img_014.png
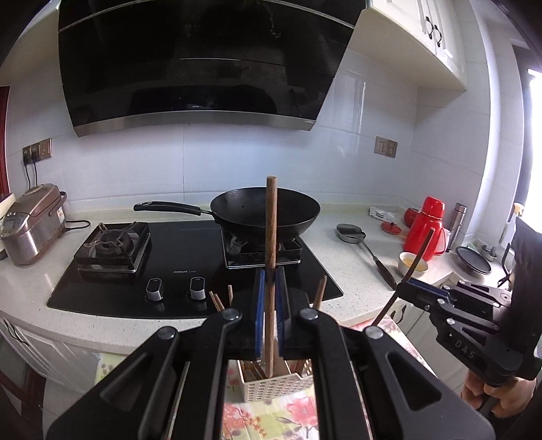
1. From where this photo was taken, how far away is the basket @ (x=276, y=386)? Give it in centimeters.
27 centimetres
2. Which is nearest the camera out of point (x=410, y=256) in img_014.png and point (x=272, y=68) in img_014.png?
point (x=272, y=68) in img_014.png
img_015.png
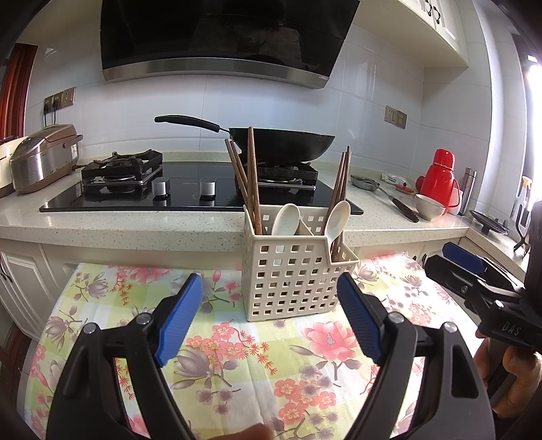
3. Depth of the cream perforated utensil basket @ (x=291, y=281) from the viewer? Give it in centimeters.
25 centimetres
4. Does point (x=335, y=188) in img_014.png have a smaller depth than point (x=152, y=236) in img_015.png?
no
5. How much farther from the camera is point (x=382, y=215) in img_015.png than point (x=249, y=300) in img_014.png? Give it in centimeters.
38 centimetres
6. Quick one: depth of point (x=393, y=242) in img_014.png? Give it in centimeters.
76 centimetres
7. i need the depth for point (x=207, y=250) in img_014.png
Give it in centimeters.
61 centimetres
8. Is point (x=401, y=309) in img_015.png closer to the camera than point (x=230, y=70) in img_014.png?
yes
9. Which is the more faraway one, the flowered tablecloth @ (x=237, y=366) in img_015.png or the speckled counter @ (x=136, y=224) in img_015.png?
the speckled counter
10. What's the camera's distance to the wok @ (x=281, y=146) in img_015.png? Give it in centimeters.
47 centimetres
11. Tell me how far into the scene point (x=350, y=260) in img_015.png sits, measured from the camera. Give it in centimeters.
27 centimetres
